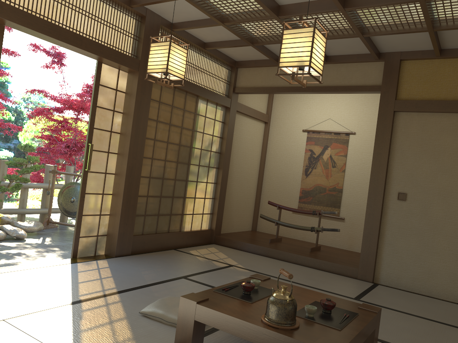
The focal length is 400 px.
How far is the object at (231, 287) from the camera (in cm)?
281.0
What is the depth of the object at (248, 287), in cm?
272.7
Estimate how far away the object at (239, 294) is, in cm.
278.2
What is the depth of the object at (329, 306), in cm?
254.4
